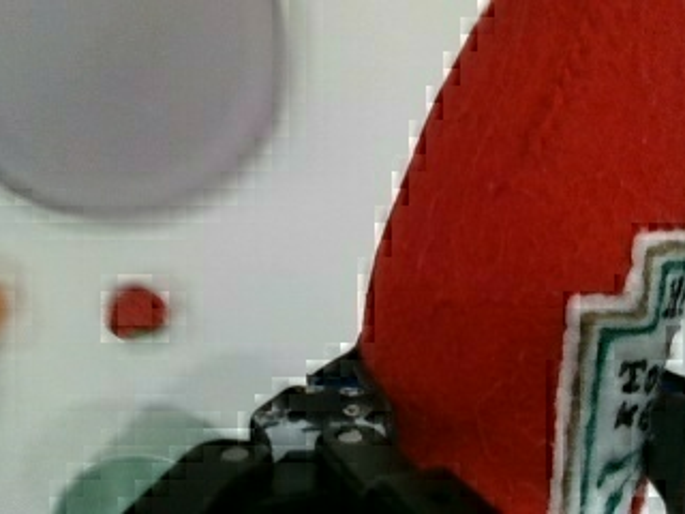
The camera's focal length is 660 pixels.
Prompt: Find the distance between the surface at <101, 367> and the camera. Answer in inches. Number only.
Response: 17.9

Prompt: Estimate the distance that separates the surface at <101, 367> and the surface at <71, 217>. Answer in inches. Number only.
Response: 4.1

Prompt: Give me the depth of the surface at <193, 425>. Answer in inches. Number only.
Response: 17.6

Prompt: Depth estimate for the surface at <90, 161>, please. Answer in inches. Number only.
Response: 17.9

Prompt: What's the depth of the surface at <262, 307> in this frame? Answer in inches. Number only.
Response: 17.7

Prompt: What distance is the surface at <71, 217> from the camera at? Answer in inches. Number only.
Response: 18.0

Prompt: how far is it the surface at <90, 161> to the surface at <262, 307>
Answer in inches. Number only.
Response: 6.0

